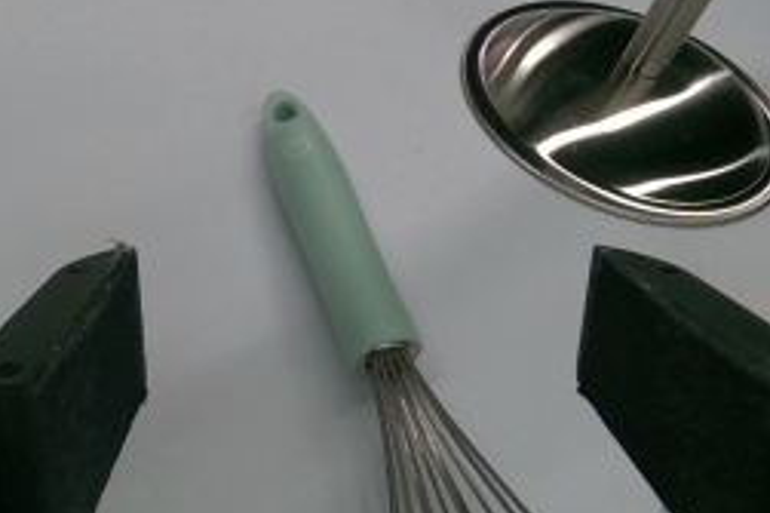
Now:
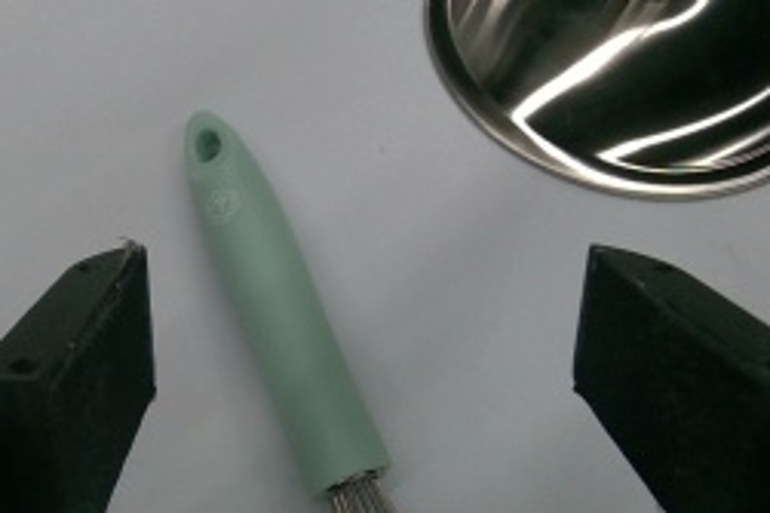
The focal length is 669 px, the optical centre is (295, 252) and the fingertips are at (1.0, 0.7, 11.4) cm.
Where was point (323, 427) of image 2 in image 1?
[362, 293]
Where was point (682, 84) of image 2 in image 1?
[666, 140]
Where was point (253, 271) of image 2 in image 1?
[317, 194]
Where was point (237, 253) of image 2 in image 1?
[305, 181]
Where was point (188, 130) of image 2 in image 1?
[266, 103]
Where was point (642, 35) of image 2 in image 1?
[638, 103]
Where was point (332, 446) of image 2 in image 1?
[370, 312]
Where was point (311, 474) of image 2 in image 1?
[349, 345]
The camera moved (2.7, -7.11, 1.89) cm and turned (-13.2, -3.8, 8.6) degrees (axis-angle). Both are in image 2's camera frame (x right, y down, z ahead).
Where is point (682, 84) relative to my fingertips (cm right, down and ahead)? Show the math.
Match in image 1: (666, 140)
Lens distortion: small
Corrected for the turn = (666, 140) rotated by (13.2, 3.8, -8.6) degrees = (724, -103)
Disparity in y = -103 − 84 = -187 px
Pixels from centre = -103 − 252 = -355 px
Depth = (focal length × move down − pixels from centre × move ahead) ÷ disparity = (669 × (-7.11) − (-355) × 1.89) ÷ (-187) = (-4756.59 − (-670.95)) ÷ (-187) = -4085.64 ÷ (-187) = 21.8 cm
Right of the camera ≈ 12.7 cm
Down from the camera ≈ -5.6 cm
From the fingertips = (right, down, depth) − fingertips = (12.7, -5.6, 21.8) − (1.0, 0.7, 11.4) = (11.7, -6.3, 10.4) cm
Between the fingers? no
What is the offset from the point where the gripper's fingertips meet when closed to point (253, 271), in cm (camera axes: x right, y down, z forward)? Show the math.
Match in image 1: (317, 194)
Lens distortion: small
Corrected for the turn = (317, 194) rotated by (13.2, 3.8, -8.6) degrees = (342, 26)
Disparity in y = 26 − 271 = -245 px
Pixels from centre = 26 − 252 = -226 px
Depth = (focal length × move down − pixels from centre × move ahead) ÷ disparity = (669 × (-7.11) − (-226) × 1.89) ÷ (-245) = (-4756.59 − (-427.14)) ÷ (-245) = -4329.45 ÷ (-245) = 17.7 cm
Right of the camera = (x − centre x) × depth ÷ focal length = (253 − 295) × 17.7 ÷ 669 = -1.1 cm
Down from the camera = (y − centre y) × depth ÷ focal length = (271 − 252) × 17.7 ÷ 669 = 0.5 cm
From the fingertips = (right, down, depth) − fingertips = (-1.1, 0.5, 17.7) − (1.0, 0.7, 11.4) = (-2.1, -0.2, 6.3) cm
Between the fingers? no
